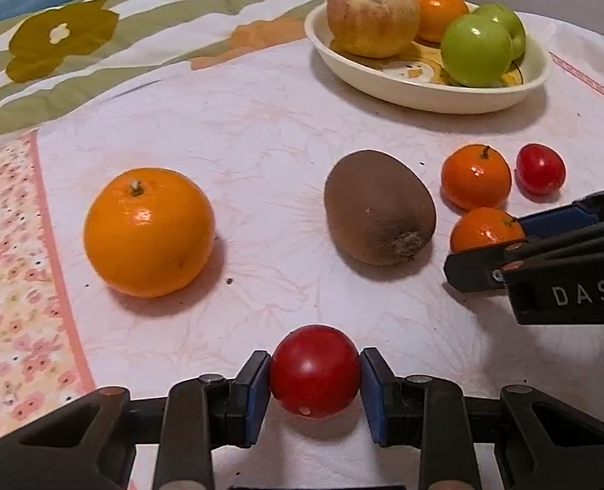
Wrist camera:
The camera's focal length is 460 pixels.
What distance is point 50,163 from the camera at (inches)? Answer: 10.9 in.
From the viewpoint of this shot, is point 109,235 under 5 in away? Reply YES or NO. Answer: NO.
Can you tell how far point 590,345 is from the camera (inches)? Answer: 7.2 in.
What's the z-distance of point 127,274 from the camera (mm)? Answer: 182 mm.
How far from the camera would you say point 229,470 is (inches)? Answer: 6.1 in.
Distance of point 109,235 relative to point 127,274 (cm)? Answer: 1.8 cm.
